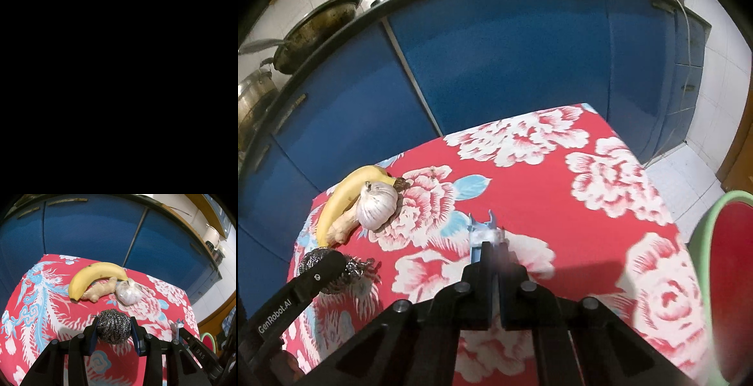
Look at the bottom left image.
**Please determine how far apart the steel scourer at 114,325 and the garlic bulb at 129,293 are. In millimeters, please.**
That's roughly 87 millimeters.

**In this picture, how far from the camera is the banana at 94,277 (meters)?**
Depth: 0.18 meters.

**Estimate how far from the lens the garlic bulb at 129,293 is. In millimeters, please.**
167 millimeters from the camera.

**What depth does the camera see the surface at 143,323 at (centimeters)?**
It's roughly 17 centimeters from the lens.

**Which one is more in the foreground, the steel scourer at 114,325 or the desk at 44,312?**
The steel scourer, it seems.

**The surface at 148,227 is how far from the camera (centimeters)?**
Estimated at 27 centimeters.

